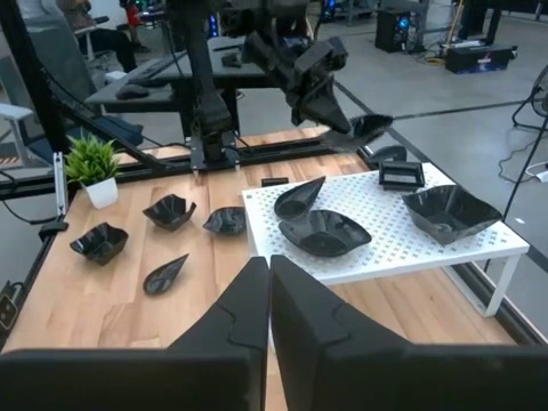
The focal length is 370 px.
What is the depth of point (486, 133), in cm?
274.2
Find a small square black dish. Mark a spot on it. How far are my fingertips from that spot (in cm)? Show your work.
Where the fingertips would meet: pixel (269, 271), depth: about 10.9 cm
Small square black dish: pixel (449, 212), depth: about 48.2 cm
Ahead = object depth - fingertip depth = 48.2 - 10.9 = 37.3 cm
Right of the fingertips: about 27.2 cm
Down from the fingertips: about -1.2 cm
Total distance = sqrt(ahead^2 + right^2 + down^2) = sqrt(37.3^2 + 27.2^2 + (-1.2)^2) = 46.2 cm
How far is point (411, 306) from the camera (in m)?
0.546
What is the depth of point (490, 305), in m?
0.505
